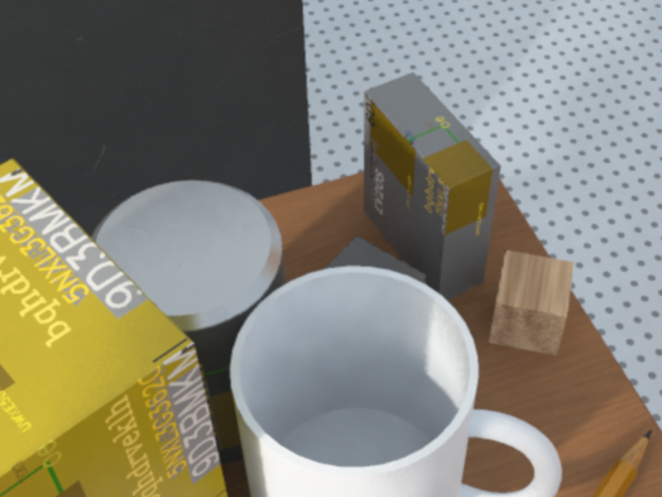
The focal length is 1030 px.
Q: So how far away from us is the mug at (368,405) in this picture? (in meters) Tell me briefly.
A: The mug at (368,405) lies at roughly 0.463m from the camera.
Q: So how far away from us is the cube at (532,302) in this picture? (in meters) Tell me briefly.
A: The cube at (532,302) lies at roughly 0.465m from the camera.
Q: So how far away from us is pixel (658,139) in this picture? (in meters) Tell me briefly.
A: Pixel (658,139) lies at roughly 1.525m from the camera.
